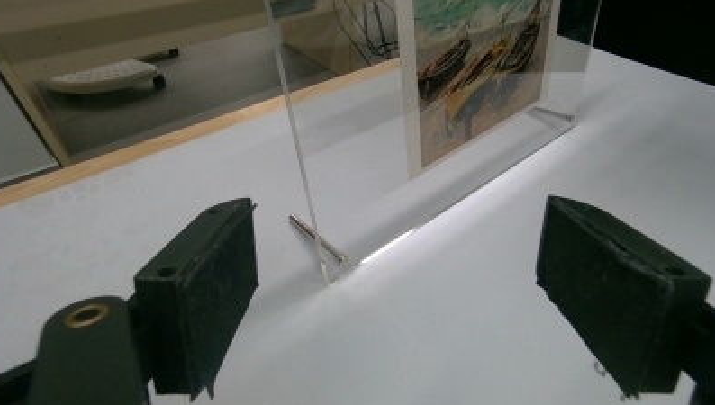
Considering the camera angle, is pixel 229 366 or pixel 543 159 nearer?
pixel 229 366

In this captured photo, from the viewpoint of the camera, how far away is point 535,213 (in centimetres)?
32.4

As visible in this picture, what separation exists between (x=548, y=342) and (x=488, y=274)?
0.057 m

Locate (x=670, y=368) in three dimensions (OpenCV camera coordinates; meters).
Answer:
(0.054, 0.029, 0.068)

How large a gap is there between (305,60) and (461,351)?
0.190m

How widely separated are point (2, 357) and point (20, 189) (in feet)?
0.630

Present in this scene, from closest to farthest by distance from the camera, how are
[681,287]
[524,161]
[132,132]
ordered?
1. [681,287]
2. [524,161]
3. [132,132]

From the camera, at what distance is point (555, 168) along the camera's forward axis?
1.209 ft

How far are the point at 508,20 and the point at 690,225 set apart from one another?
0.733 ft

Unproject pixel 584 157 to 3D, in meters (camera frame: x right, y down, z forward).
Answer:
(0.223, -0.044, 0.382)

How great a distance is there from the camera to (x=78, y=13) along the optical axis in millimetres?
1051

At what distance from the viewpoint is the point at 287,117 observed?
423 millimetres

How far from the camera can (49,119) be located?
133.7cm

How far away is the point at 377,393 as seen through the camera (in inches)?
8.57

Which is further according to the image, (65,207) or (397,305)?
(65,207)

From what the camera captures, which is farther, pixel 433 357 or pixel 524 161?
pixel 524 161

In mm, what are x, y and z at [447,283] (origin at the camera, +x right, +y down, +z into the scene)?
(62, 56, 272)

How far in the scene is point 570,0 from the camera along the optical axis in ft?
1.039

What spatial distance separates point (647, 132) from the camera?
0.417 meters

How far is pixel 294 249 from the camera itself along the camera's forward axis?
0.959 ft

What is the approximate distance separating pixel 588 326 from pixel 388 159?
7.82 inches

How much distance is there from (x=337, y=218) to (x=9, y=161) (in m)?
1.306

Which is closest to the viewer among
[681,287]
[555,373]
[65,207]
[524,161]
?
[681,287]
